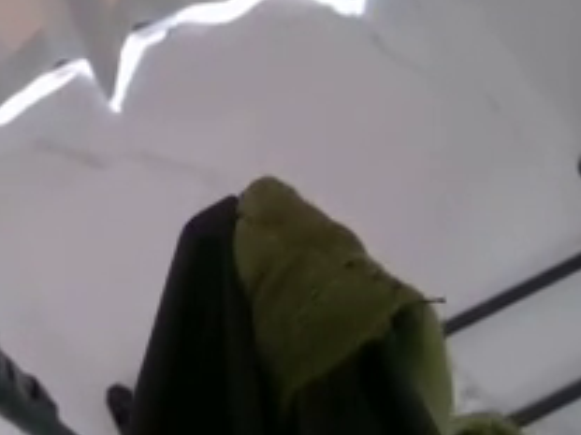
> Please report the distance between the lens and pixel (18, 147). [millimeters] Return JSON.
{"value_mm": 1407}
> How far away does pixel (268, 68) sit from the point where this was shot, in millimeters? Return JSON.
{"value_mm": 1429}
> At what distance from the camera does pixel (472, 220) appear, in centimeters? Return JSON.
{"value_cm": 127.6}
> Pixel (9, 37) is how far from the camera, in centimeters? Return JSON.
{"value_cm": 134.4}
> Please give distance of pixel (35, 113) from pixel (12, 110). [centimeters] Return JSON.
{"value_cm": 3.8}
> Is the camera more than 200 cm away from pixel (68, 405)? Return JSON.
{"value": false}
